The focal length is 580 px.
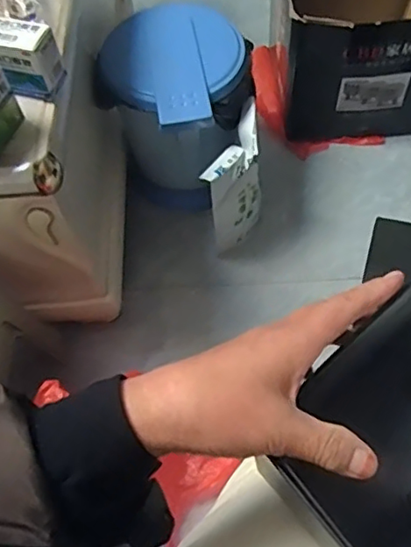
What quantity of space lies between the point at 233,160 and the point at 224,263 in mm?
236

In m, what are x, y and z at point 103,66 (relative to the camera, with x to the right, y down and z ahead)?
(-0.164, -0.335, 0.922)

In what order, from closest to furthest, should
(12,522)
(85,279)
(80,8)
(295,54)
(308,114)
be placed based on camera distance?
(12,522) < (80,8) < (85,279) < (295,54) < (308,114)

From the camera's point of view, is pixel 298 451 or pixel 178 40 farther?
pixel 178 40

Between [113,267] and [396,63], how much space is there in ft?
1.997

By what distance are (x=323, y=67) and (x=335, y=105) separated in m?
0.094

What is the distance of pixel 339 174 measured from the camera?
43.69 inches

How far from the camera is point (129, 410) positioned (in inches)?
12.47

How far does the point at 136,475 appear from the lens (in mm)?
343

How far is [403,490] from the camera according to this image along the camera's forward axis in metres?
0.397

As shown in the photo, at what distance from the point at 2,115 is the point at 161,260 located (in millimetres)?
508

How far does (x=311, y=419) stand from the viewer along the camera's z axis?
12.68 inches

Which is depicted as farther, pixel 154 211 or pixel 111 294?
pixel 154 211

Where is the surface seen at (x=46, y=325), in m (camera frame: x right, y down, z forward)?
(-0.251, 0.080, 0.961)

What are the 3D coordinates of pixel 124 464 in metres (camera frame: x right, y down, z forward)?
(-0.043, 0.101, 0.331)

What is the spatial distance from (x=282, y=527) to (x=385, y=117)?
2.912ft

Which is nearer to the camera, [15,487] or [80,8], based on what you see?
[15,487]

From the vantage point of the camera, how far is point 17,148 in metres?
0.613

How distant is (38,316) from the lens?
0.944 m

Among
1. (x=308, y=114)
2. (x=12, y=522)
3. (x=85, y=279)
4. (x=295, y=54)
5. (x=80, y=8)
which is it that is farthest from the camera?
(x=308, y=114)

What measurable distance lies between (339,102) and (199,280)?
1.400 feet

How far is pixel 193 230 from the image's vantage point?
1078 millimetres

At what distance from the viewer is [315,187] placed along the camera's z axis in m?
1.118
